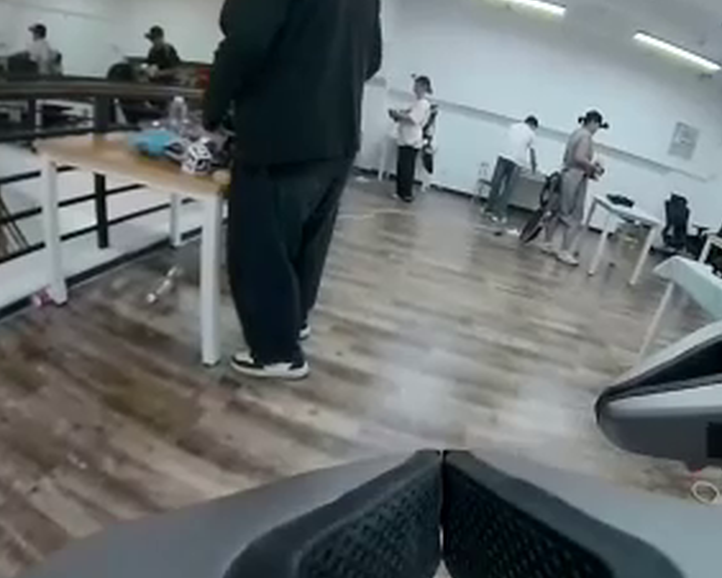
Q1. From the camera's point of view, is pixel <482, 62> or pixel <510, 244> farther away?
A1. pixel <482, 62>

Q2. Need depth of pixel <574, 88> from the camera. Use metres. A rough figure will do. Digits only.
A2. 4.6

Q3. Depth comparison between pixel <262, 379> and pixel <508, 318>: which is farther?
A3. pixel <508, 318>

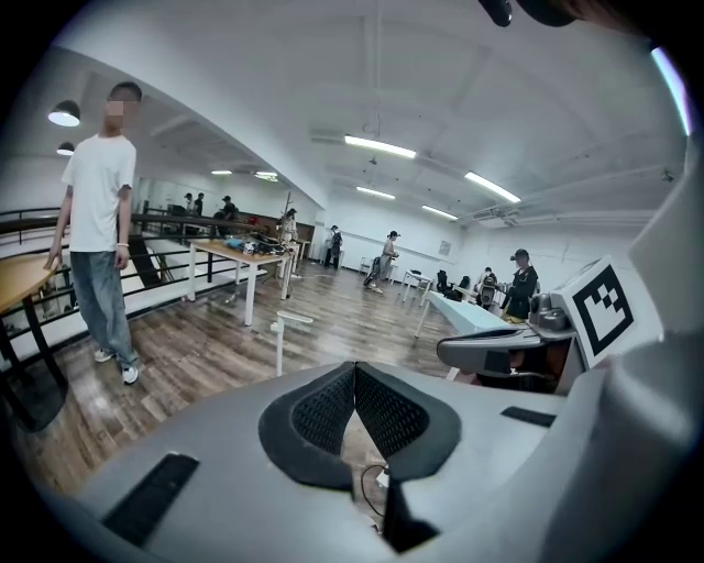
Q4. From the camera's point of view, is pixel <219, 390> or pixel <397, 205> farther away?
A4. pixel <397, 205>

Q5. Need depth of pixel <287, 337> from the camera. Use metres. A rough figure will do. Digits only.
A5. 1.6

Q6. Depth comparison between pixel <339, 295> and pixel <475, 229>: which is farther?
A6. pixel <475, 229>

